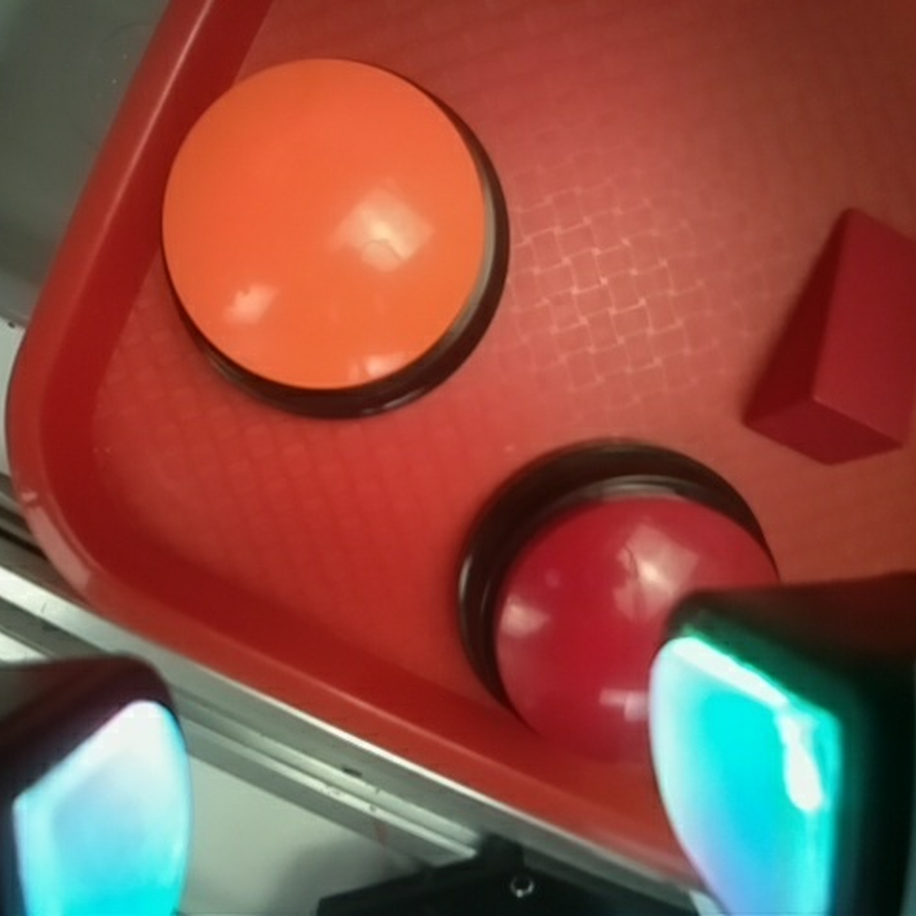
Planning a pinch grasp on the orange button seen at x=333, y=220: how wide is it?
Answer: approximately 3.0in
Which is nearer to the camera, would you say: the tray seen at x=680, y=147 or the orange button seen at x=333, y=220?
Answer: the orange button
